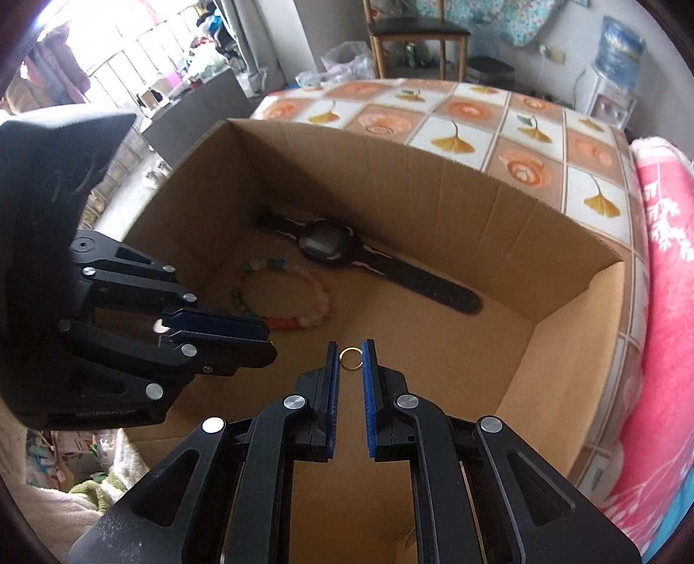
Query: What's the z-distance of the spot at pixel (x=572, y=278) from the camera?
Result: The spot at pixel (x=572, y=278) sits about 0.113 m away.
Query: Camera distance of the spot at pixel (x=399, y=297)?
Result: 0.209 m.
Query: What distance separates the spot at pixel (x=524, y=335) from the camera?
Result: 0.174 m, roughly.
